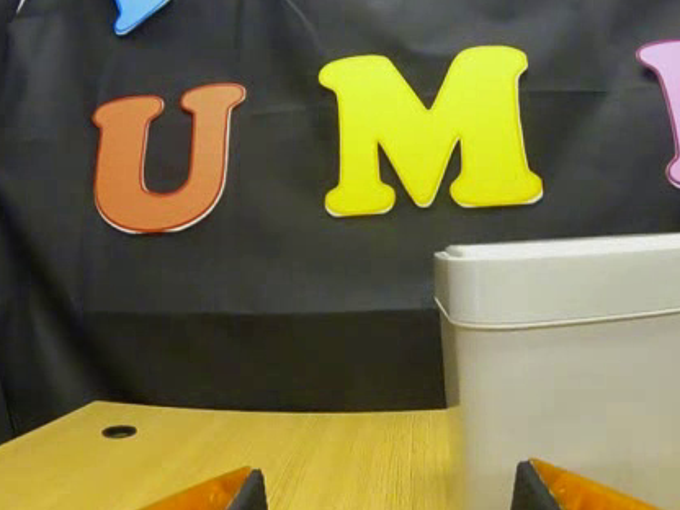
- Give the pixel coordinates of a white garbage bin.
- <579, 425>
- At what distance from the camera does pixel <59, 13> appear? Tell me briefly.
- Depth: 35.2 in.
